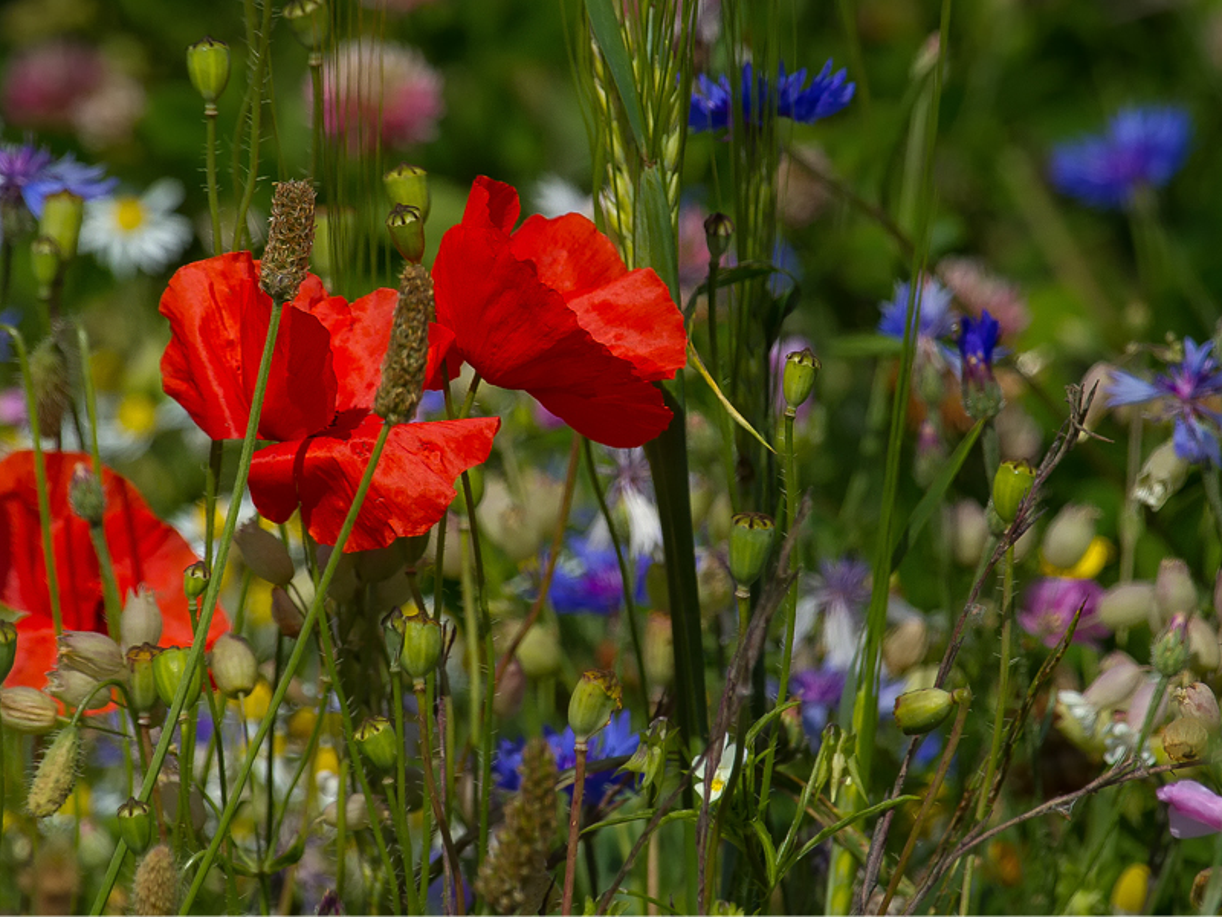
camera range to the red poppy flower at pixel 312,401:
528 mm.
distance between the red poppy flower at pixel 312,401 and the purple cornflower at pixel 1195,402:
205 mm.
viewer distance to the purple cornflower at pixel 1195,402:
620 mm.
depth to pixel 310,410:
529 mm.
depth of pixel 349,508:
520 mm.
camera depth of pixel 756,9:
583 mm.
